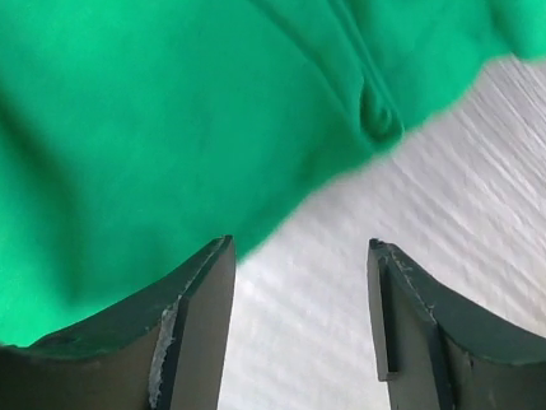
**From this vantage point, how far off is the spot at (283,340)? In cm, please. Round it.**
20 centimeters

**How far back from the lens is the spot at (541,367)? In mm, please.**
42 millimeters

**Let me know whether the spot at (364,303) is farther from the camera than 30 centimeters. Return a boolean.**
false

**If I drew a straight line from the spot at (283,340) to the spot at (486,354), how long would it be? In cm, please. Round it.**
14 centimeters

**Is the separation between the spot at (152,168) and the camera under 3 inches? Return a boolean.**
false

